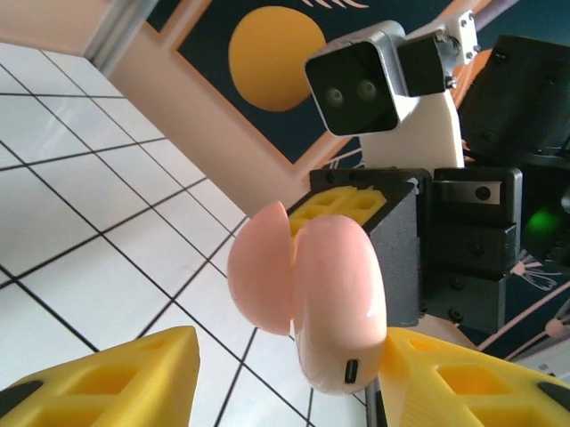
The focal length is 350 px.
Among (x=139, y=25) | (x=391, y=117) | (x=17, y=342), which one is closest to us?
(x=391, y=117)

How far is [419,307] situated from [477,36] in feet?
1.93

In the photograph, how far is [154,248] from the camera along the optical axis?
403 mm

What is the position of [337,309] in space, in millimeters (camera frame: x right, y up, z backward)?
(12, -21, -78)

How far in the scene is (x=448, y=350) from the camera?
0.07m

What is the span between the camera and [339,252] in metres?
0.08

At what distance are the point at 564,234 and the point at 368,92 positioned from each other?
0.16 metres

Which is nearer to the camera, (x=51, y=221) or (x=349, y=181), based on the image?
(x=349, y=181)

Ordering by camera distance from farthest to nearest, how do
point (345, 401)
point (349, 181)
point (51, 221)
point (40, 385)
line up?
1. point (345, 401)
2. point (51, 221)
3. point (349, 181)
4. point (40, 385)

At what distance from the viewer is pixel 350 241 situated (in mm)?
85

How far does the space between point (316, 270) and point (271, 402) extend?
0.34 metres

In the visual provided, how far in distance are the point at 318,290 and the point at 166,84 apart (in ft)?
2.27

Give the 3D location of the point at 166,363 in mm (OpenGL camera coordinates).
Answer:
(-25, -31, -73)

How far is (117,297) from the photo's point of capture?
32.1 centimetres

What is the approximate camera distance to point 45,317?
10.36 inches

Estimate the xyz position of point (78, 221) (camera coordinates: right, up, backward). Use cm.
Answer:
(-20.4, -0.6, -34.9)

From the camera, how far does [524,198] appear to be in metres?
0.23

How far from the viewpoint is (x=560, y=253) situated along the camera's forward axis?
219 mm

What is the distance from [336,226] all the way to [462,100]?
0.562 feet

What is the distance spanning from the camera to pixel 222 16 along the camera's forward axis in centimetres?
62.7

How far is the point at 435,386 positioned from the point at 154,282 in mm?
349

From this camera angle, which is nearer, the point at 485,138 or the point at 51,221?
the point at 485,138

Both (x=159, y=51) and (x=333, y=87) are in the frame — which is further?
(x=159, y=51)
